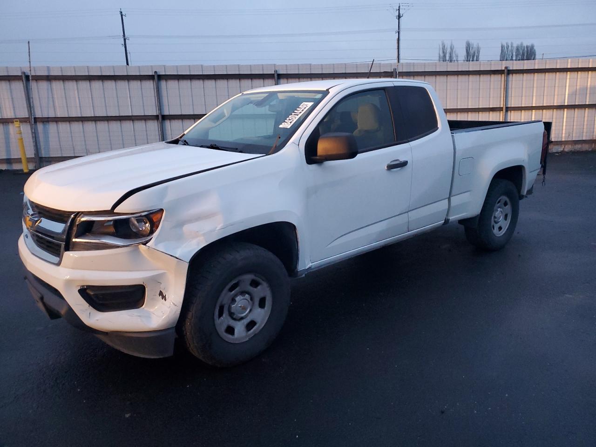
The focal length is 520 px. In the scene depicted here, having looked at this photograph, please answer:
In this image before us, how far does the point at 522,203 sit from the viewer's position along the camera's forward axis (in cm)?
864

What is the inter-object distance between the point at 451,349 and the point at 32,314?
11.4ft

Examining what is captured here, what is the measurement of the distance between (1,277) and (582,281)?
19.2 feet

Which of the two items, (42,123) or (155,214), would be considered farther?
(42,123)

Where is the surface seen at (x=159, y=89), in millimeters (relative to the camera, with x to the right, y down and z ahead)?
(-3431, -3327, 13031)

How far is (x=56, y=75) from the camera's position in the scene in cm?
1252

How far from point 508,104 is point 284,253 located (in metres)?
12.4

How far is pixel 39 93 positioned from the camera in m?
12.6

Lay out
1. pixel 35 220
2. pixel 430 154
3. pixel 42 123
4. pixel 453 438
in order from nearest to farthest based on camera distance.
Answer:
pixel 453 438 → pixel 35 220 → pixel 430 154 → pixel 42 123

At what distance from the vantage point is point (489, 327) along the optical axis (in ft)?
13.6

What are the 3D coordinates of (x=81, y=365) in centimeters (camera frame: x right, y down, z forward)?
(-152, 100, 369)

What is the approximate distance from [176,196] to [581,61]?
14561mm

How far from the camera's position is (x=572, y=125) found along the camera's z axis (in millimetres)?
14438

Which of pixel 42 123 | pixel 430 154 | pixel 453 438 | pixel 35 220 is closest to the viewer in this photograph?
pixel 453 438

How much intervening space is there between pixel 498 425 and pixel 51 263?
2799 mm

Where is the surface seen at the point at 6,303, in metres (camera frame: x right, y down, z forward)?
(-2.65, 0.73, 4.77)

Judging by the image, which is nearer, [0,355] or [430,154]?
[0,355]

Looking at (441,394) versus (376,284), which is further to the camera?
(376,284)

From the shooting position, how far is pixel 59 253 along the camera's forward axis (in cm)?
320

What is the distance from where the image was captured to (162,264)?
3.02 metres

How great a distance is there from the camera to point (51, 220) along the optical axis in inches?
129

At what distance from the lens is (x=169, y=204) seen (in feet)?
9.96

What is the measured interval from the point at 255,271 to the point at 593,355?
2.44 meters
